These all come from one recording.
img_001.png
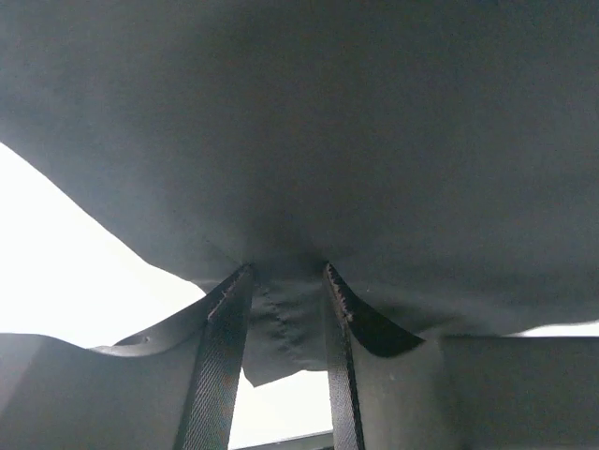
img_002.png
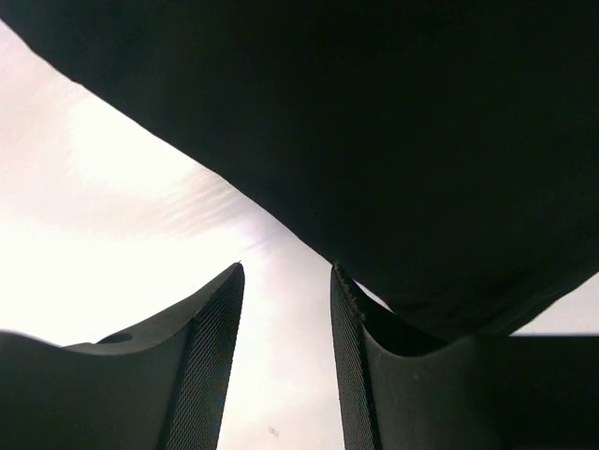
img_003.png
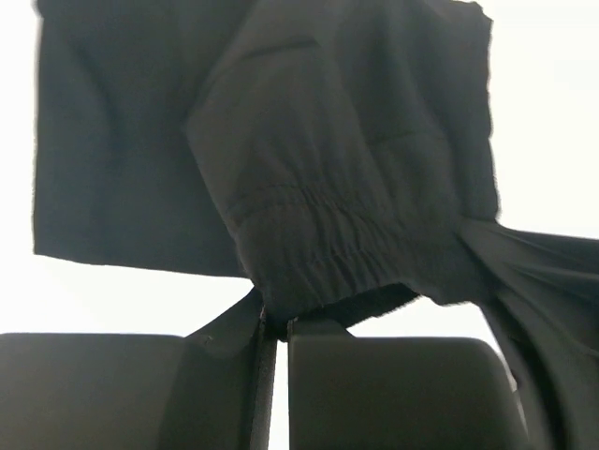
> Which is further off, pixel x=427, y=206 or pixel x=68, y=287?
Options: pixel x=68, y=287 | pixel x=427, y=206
pixel x=68, y=287
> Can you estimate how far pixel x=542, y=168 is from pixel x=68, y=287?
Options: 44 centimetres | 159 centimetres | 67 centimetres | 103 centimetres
44 centimetres
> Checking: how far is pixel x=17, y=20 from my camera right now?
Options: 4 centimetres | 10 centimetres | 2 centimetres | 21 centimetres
21 centimetres
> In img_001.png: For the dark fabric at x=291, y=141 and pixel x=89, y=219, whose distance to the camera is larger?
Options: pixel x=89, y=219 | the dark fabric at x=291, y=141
pixel x=89, y=219
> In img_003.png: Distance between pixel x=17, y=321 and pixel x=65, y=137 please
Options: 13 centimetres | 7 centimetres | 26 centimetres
13 centimetres
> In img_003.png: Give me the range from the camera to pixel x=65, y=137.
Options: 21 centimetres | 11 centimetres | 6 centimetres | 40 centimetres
21 centimetres
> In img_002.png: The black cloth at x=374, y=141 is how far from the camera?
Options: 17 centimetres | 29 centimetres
17 centimetres
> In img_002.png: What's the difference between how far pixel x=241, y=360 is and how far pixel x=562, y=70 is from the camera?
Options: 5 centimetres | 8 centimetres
8 centimetres
